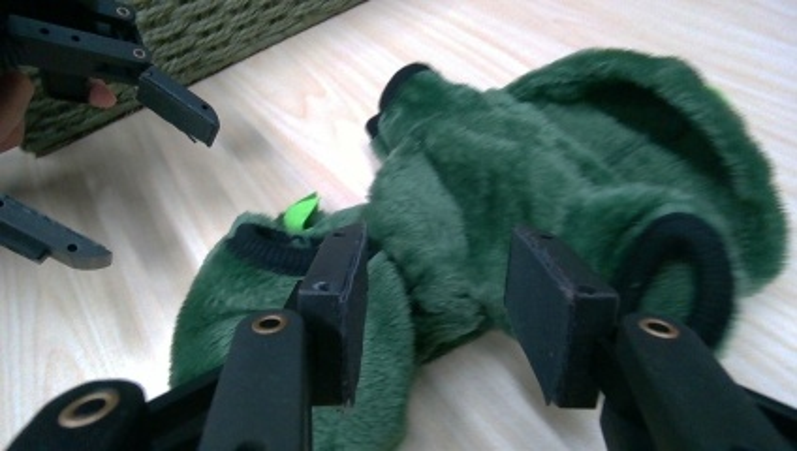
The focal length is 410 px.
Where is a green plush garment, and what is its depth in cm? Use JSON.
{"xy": [623, 117], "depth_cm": 19.6}
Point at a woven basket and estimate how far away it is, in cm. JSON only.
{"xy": [200, 32], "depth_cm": 27.8}
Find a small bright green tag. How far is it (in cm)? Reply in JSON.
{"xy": [303, 209], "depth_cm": 18.9}
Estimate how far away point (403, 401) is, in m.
0.135
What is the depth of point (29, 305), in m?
0.207
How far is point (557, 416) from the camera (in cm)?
14.8
